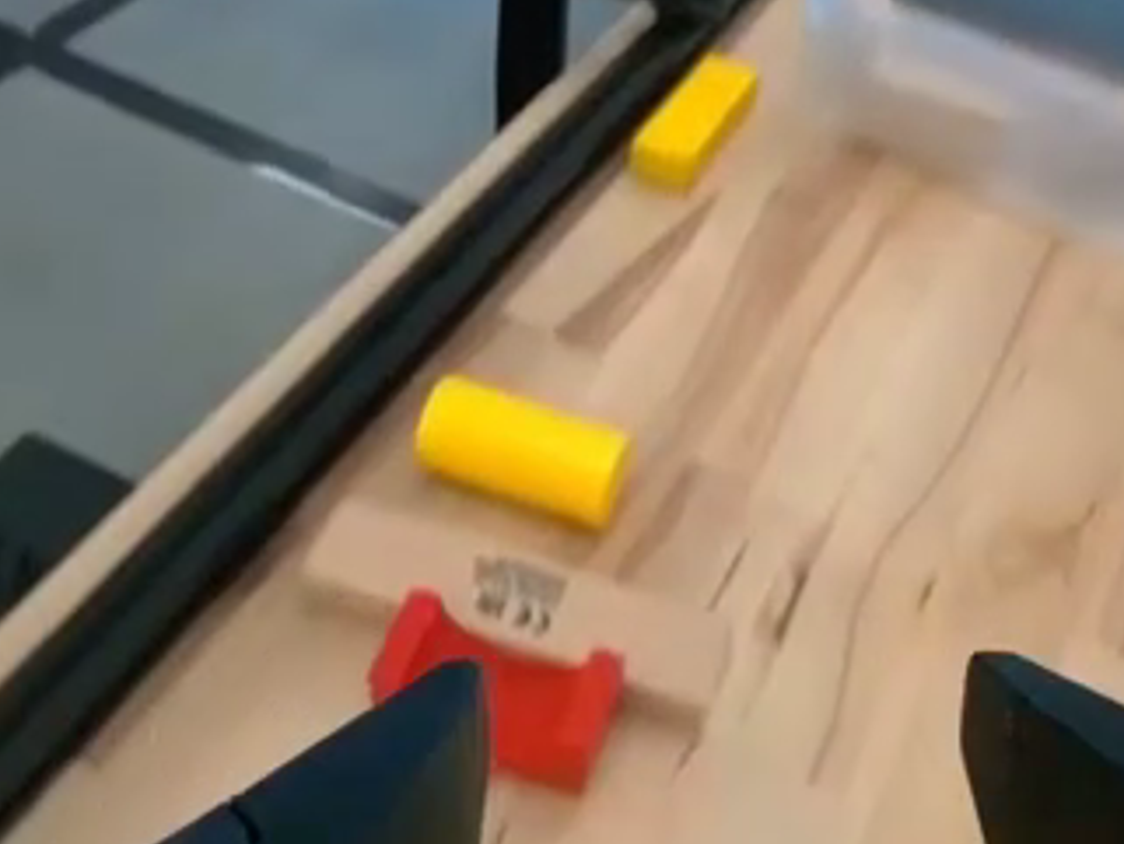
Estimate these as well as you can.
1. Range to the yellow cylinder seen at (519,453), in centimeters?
34.1 centimeters
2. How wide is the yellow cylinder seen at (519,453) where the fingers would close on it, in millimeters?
33 millimeters
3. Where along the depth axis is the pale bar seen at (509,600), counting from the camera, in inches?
12.6 inches
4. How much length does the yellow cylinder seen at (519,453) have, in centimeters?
6.5 centimeters
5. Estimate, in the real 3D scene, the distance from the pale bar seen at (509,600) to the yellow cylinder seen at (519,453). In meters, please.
0.047 meters
